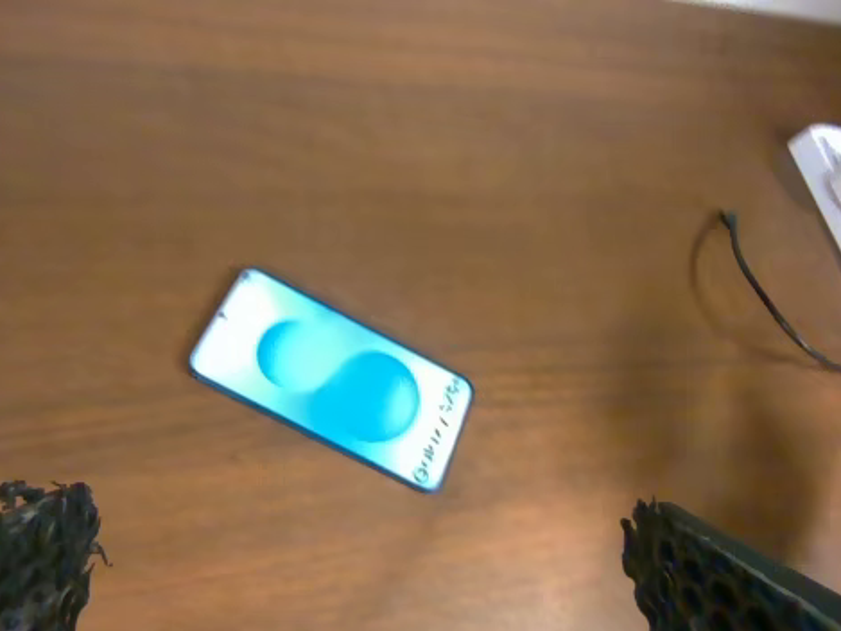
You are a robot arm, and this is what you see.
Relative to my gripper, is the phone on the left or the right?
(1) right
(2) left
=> (2) left
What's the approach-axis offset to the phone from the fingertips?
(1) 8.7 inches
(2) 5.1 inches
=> (1) 8.7 inches
